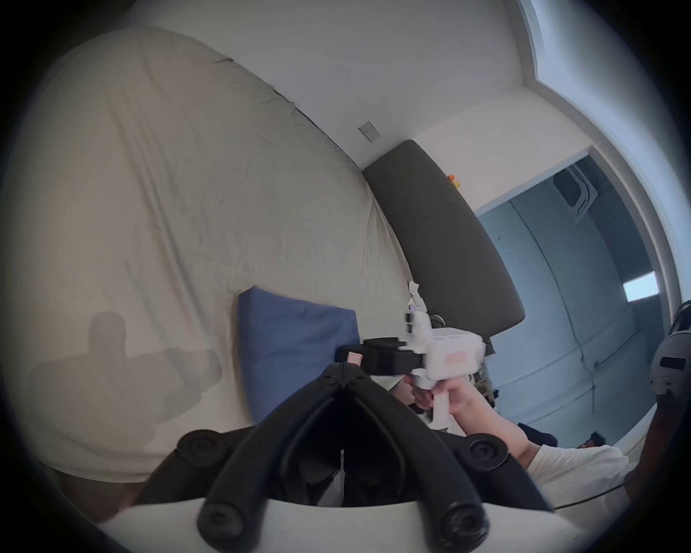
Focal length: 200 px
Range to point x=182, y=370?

0.149 meters.

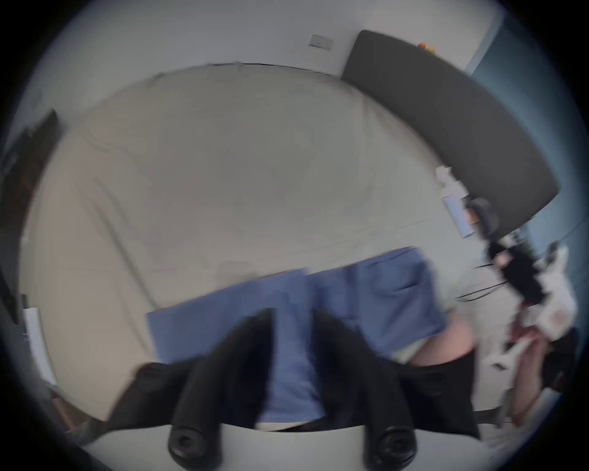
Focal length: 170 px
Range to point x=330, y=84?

0.892 meters.

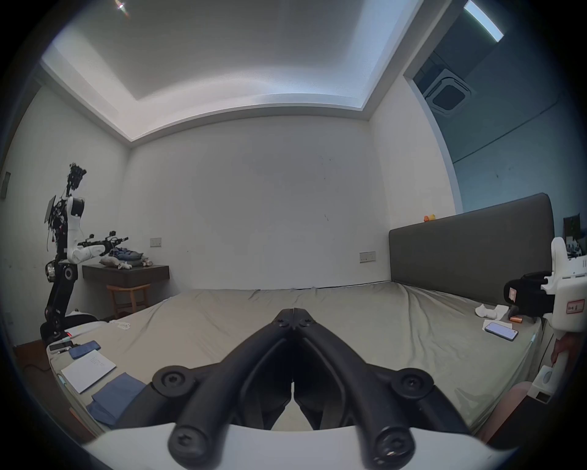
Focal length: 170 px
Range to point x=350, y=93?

1.589 meters.

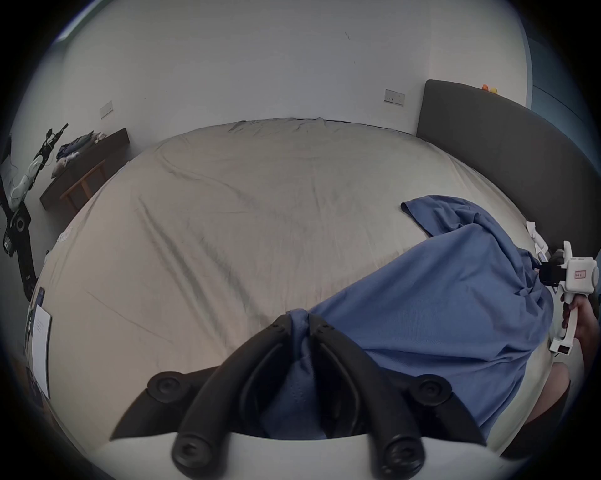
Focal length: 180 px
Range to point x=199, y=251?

0.217 meters.

